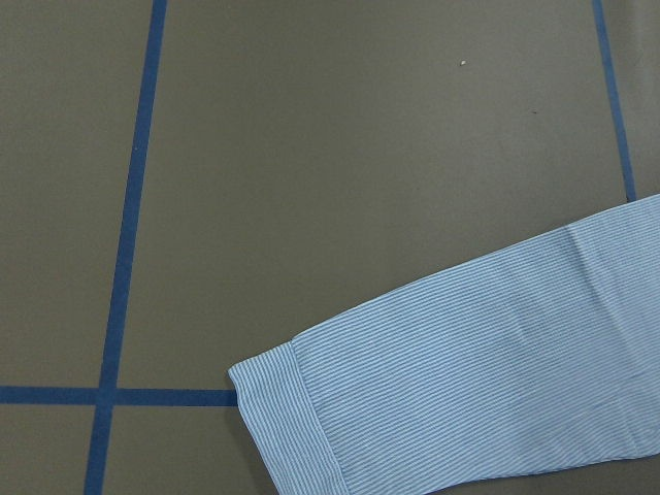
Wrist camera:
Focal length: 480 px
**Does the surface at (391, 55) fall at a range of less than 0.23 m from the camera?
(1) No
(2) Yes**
1

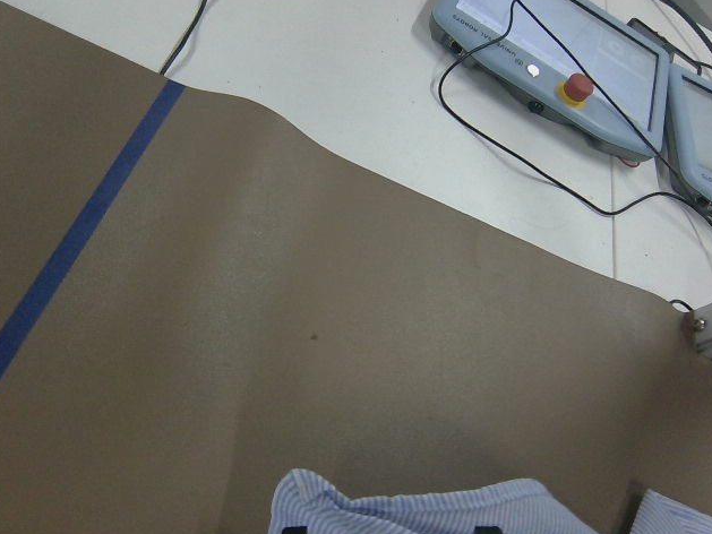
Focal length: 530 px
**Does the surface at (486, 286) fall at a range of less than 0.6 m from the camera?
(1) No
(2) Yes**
2

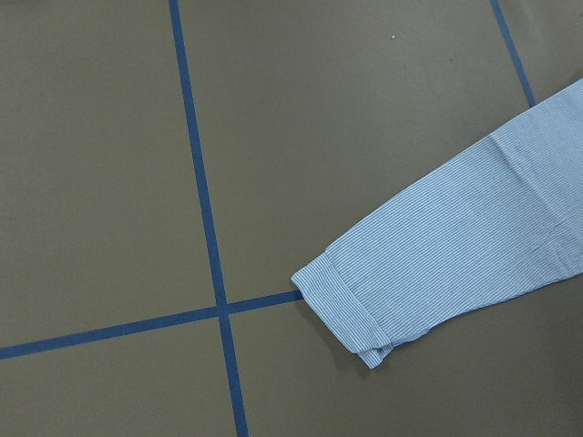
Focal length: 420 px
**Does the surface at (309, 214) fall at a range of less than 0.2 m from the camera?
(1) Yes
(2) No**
2

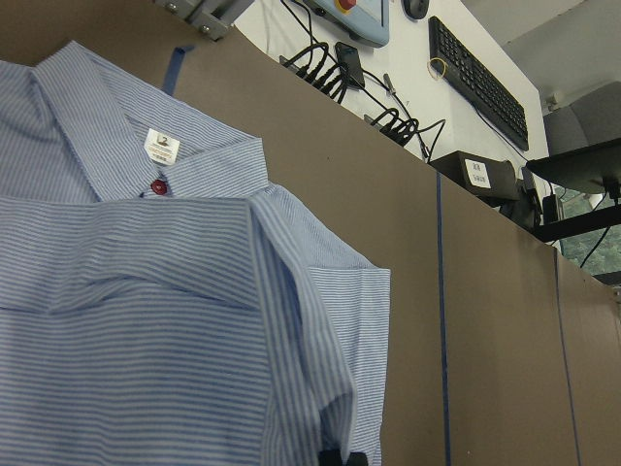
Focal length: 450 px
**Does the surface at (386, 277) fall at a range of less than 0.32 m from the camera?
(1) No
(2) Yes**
1

